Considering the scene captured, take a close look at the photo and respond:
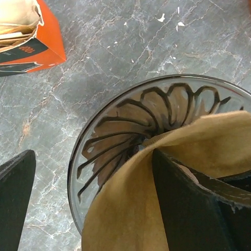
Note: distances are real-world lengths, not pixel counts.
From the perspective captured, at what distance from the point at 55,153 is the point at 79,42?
154mm

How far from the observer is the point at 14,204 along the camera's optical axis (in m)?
0.104

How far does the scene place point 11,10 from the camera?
0.559 feet

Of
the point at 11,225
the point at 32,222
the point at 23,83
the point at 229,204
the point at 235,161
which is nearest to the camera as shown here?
the point at 229,204

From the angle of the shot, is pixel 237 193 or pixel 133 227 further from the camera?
pixel 133 227

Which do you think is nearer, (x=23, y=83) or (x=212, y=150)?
(x=212, y=150)

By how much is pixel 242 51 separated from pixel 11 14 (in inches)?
10.83

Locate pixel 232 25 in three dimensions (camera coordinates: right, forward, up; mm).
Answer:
(133, 303, 126)

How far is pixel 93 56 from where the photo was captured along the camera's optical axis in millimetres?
295

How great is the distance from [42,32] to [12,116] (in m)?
0.160

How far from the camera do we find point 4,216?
9.1 centimetres

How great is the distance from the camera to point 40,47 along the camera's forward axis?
189 millimetres

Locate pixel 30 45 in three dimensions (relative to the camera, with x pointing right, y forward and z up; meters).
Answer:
(-0.077, 0.173, 0.065)

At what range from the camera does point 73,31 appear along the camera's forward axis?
0.289 m

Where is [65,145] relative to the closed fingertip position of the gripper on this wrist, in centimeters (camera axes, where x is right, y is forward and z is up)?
(-6.2, 16.0, -0.8)

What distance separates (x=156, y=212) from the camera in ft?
0.467

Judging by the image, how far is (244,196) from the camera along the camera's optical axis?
0.263 ft

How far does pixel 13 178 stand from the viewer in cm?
10.2

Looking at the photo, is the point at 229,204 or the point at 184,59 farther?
the point at 184,59

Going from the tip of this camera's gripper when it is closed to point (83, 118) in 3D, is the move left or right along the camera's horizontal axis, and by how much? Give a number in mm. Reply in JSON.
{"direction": "left", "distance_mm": 35}

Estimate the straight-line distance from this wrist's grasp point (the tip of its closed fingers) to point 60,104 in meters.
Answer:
0.173

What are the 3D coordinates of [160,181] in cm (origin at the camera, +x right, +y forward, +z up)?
(1.9, 13.4, -3.2)

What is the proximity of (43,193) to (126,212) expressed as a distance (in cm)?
22.6

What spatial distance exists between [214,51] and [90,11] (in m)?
0.167

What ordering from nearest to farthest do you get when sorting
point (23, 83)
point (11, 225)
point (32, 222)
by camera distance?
point (11, 225) → point (23, 83) → point (32, 222)

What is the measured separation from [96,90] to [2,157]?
166 millimetres

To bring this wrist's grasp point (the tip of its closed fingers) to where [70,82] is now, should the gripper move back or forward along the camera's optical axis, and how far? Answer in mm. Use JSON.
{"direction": "forward", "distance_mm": 150}
